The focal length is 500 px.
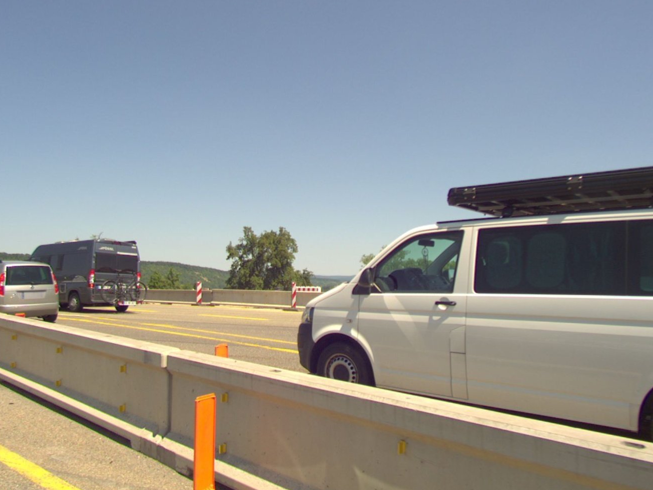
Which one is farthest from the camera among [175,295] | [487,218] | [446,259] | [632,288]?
[175,295]

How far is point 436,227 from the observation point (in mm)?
4911

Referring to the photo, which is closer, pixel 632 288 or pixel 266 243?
pixel 632 288

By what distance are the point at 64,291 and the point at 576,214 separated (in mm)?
11718

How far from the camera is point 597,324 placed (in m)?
3.97

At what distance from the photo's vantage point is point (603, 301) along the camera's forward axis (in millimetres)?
3975

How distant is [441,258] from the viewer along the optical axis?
559 cm

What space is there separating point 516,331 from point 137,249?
15143 mm

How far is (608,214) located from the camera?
4.12m

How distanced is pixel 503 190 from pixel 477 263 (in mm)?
678

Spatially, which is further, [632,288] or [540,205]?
[540,205]

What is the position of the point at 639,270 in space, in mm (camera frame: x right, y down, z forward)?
(2240, 181, 3842)

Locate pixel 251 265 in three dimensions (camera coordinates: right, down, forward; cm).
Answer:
(-1067, 278, 6956)

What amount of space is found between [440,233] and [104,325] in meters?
10.3

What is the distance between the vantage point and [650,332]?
3784 mm

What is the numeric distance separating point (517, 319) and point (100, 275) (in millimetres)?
14431

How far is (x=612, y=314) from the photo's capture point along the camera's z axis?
154 inches

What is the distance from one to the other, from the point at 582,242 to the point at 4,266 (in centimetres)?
1201

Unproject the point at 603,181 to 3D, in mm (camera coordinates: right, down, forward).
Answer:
(2171, -481, 4205)

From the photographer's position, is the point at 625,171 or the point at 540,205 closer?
the point at 625,171

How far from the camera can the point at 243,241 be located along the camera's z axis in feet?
236

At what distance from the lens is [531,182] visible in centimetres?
444

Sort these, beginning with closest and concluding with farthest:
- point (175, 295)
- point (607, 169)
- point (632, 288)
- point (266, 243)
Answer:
point (632, 288) < point (607, 169) < point (175, 295) < point (266, 243)
